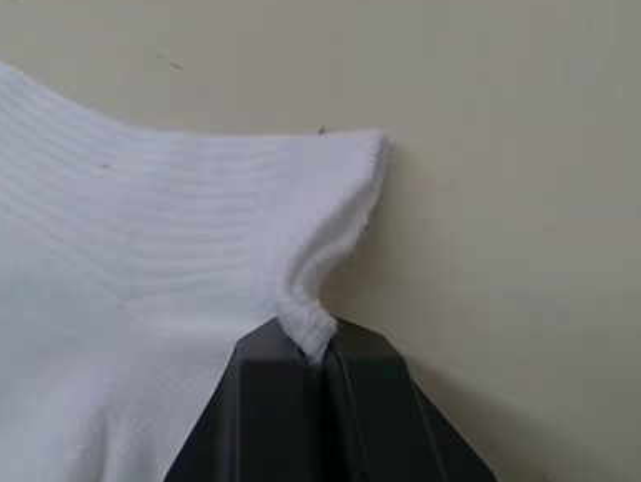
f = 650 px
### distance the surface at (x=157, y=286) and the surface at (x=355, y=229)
0.036 metres

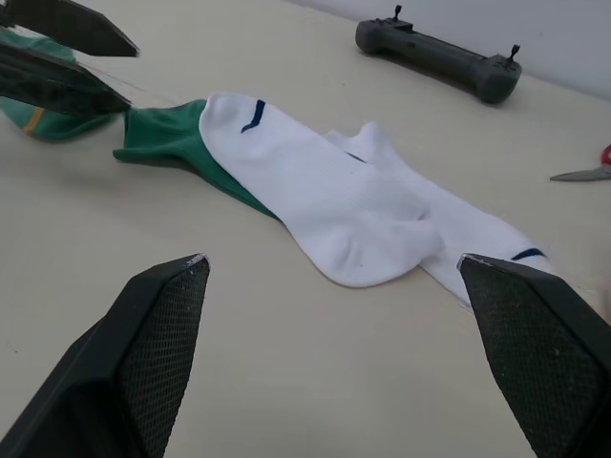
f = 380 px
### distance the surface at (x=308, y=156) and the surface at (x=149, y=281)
0.221 metres

